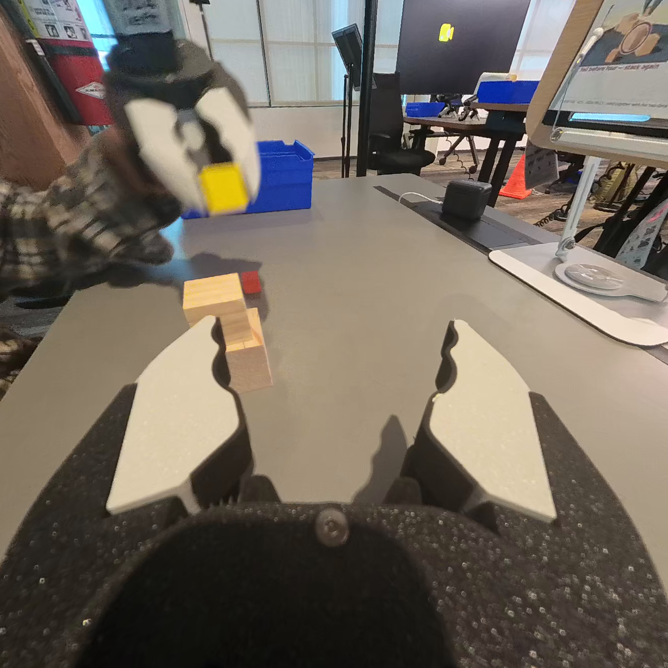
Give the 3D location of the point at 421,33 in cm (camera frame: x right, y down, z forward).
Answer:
(102.3, -350.2, 326.3)

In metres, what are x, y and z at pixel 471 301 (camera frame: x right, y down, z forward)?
(0.170, -0.040, 0.346)

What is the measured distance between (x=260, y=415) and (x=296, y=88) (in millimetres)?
5534

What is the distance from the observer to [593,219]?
8.951ft

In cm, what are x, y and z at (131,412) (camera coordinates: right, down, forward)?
(-5.4, 2.1, 7.4)

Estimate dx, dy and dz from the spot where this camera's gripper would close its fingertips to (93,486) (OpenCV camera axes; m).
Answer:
(-0.050, 0.041, -0.085)

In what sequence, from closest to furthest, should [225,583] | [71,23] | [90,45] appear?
[225,583], [71,23], [90,45]

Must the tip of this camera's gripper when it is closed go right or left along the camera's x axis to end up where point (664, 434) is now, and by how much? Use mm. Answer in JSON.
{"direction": "right", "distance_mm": 249}

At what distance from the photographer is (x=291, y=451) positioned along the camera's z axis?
20.1 centimetres

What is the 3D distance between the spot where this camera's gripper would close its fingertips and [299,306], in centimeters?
20.0

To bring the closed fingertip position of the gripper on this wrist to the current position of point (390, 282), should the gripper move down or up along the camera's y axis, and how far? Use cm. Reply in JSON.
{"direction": "up", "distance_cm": 6.1}

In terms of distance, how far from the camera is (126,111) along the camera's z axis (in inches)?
7.54

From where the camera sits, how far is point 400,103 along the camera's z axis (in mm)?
2449

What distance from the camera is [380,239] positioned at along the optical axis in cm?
49.0

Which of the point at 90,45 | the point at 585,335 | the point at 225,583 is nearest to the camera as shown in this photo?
the point at 225,583

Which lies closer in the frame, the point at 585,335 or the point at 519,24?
the point at 585,335

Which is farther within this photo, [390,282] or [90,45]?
[90,45]

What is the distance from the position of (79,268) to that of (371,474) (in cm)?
40.6

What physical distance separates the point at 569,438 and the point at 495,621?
5.0cm

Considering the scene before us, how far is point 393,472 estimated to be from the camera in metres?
0.191

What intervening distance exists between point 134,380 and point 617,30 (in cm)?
58.0

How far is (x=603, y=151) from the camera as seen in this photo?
0.299 metres

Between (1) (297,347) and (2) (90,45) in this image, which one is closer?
(1) (297,347)

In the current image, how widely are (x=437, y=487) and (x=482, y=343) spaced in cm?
5.7

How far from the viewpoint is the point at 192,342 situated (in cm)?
10.2

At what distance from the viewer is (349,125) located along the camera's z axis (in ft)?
7.258

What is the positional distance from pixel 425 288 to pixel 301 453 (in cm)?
26.4
